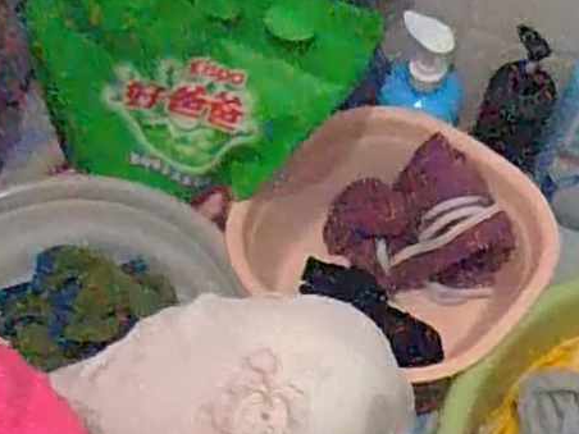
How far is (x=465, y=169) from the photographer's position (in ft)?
2.695

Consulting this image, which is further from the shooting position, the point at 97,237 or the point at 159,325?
the point at 97,237

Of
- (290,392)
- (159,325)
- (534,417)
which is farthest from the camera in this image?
(534,417)

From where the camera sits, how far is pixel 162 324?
0.427 m

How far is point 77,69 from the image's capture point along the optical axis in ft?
2.468

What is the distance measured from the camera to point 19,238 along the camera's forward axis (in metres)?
0.831

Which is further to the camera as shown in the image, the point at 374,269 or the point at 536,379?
the point at 374,269

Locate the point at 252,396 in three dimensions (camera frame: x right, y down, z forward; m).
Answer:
(-0.016, 0.080, 0.381)

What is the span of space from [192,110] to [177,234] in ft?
0.385

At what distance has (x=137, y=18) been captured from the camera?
0.708 meters

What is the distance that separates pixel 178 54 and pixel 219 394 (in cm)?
41.2

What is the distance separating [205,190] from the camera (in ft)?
2.601

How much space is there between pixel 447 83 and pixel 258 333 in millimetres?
530

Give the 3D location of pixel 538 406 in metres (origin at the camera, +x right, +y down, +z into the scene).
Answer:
(0.205, 0.156, 0.694)

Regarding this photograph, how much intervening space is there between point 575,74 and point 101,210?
1.475 ft

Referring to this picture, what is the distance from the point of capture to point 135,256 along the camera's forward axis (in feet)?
2.707

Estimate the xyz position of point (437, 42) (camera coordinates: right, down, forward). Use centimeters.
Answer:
(14.0, -16.4, 82.1)

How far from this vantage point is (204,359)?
1.302 feet

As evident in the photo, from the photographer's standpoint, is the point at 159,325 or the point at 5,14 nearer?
the point at 159,325

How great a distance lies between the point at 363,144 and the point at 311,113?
0.373 feet

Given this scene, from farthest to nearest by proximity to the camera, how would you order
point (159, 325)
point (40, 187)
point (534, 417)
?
point (40, 187) → point (534, 417) → point (159, 325)

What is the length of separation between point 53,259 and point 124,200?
11.1cm

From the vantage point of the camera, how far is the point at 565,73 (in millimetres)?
802
